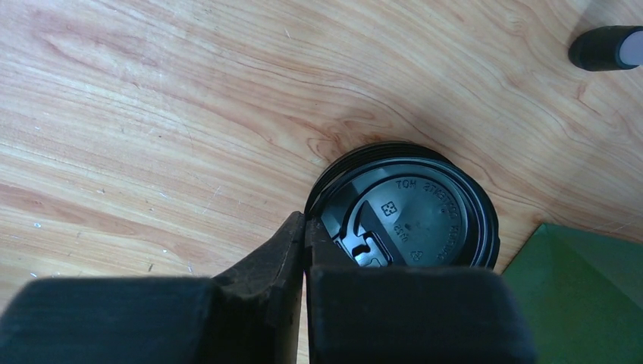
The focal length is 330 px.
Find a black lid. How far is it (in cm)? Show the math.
Pixel: (405, 211)
Edge pixels: (306, 203), (491, 205)
Apparent size = sqrt((491 - 306)^2 + (205 - 203)^2) = 185 px
Actual size ≈ 9.1 cm
Distance = focal length * actual size / apparent size = 330 * 9.1 / 185 = 16.2 cm
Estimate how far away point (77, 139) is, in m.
0.161
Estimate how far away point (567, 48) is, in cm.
16.1
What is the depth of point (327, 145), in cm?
17.4
